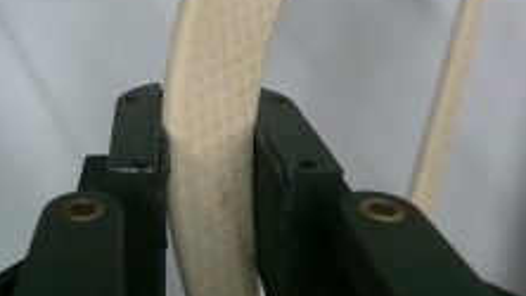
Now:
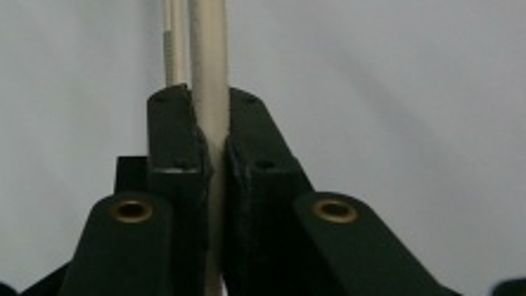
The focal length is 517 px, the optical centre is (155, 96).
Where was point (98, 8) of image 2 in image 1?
out of view
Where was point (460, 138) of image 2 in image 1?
out of view
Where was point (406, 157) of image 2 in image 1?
out of view
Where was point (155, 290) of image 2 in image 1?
on the gripper
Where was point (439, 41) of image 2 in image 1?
out of view
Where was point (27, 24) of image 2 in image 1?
out of view
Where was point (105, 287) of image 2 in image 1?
on the gripper
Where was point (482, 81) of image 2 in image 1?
out of view
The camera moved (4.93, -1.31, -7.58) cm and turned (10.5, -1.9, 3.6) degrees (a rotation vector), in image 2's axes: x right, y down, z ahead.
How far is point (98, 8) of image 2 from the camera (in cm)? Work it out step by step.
Match in image 1: out of view, so can't triangulate
Estimated depth ≈ 27.4 cm
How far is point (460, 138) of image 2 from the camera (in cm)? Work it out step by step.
Match in image 1: out of view, so can't triangulate
Estimated depth ≈ 22.9 cm
